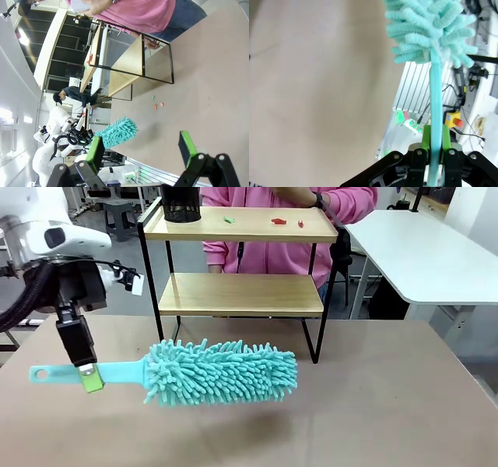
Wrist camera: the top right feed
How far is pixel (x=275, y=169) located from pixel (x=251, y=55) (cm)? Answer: 31.2
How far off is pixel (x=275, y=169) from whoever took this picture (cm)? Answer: 30.4
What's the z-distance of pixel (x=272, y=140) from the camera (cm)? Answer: 29.5
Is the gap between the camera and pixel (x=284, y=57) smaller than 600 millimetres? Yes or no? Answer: yes
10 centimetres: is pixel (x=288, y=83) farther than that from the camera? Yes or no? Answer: yes
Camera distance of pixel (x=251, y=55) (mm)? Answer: 224
